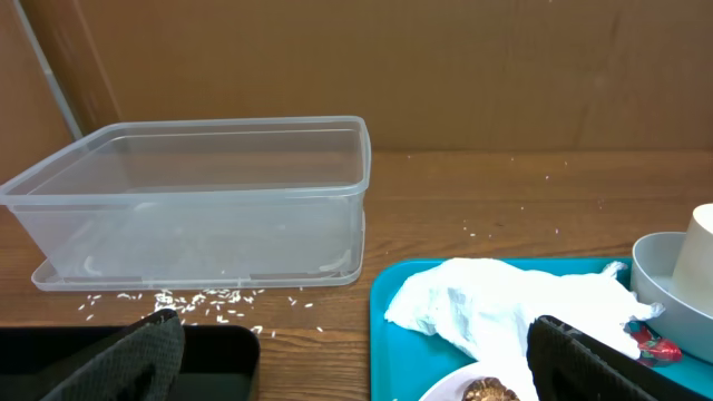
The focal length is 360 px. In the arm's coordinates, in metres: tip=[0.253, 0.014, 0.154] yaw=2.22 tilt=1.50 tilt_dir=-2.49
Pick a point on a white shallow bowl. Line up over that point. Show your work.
White shallow bowl: at (682, 324)
Where the gripper would land: below the picture
Gap right in the picture ~ 0.228 m
Gap up in the picture ~ 0.110 m
Picture right, in the arm's axes = (cos(yaw), sin(yaw)) = (cos(2.22), sin(2.22)) = (-0.605, 0.797)
Picture up, in the arm's axes = (-sin(yaw), cos(yaw)) = (-0.797, -0.605)
Move = gap right * picture right + gap up * picture up = 0.228 * (-0.605, 0.797) + 0.110 * (-0.797, -0.605) = (-0.226, 0.115) m
Target = tip + move = (0.253, 0.014) + (-0.226, 0.115) = (0.027, 0.129) m
Length of the move = sqrt((-0.226)**2 + 0.115**2) = 0.254 m
Lined up before moving (within 0.02 m)? 0.254 >= 0.02, so no
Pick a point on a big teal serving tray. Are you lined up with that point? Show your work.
Big teal serving tray: at (414, 358)
Where the gripper would land: below the picture
Gap right in the picture ~ 0.041 m
Gap up in the picture ~ 0.108 m
Picture right, in the arm's axes = (cos(yaw), sin(yaw)) = (cos(2.22), sin(2.22)) = (-0.605, 0.797)
Picture up, in the arm's axes = (-sin(yaw), cos(yaw)) = (-0.797, -0.605)
Move = gap right * picture right + gap up * picture up = 0.041 * (-0.605, 0.797) + 0.108 * (-0.797, -0.605) = (-0.111, -0.033) m
Target = tip + move = (0.253, 0.014) + (-0.111, -0.033) = (0.142, -0.019) m
Length of the move = sqrt((-0.111)**2 + (-0.033)**2) = 0.116 m
Lined up (within 0.02 m)? 0.116 >= 0.02, so no
